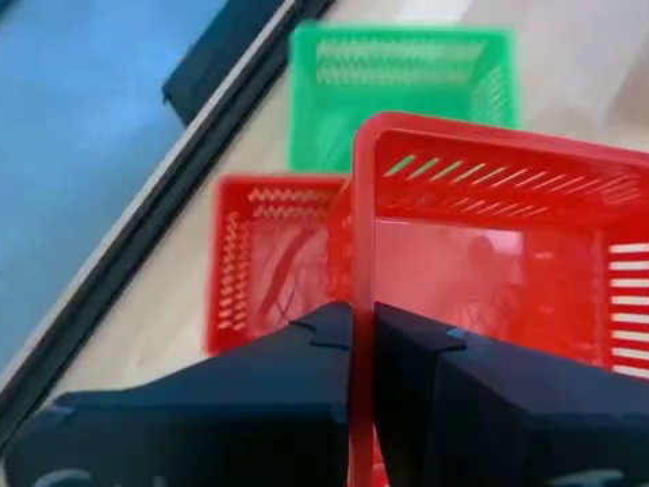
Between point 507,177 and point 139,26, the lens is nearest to point 507,177.
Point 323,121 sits 14 inches from the camera.
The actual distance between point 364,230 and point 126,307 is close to 11 inches.
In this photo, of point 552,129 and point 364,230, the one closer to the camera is point 364,230.
